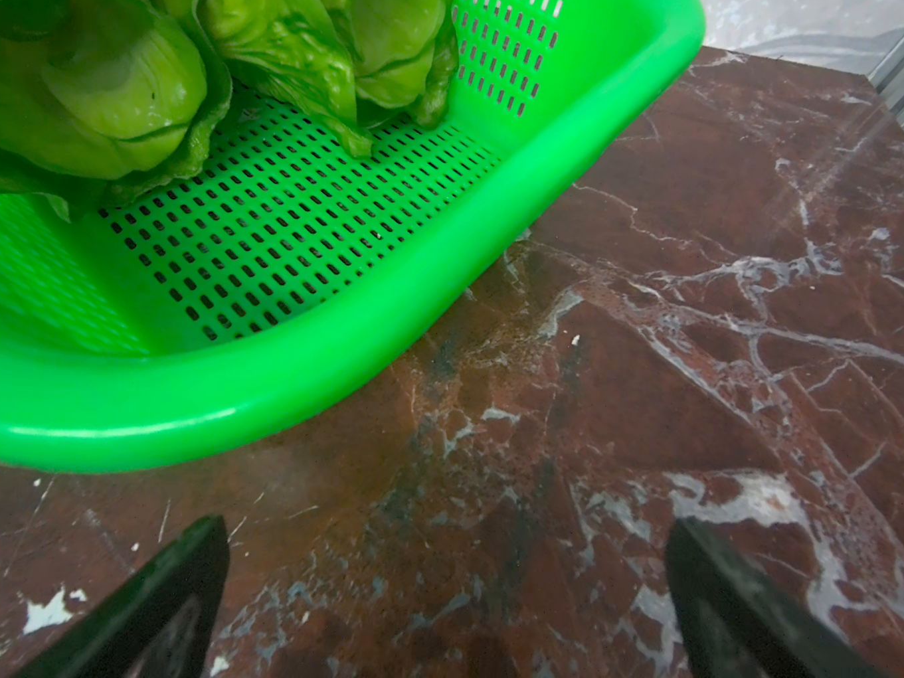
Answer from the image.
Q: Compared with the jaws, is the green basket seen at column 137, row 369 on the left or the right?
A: left
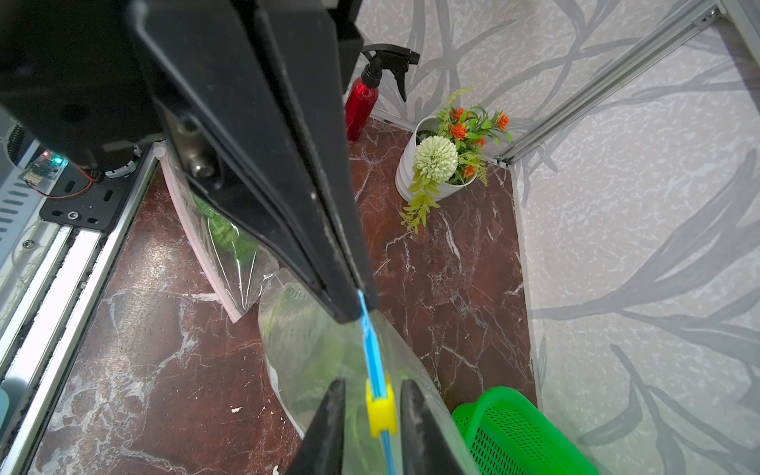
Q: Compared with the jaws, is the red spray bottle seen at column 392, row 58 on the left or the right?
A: right
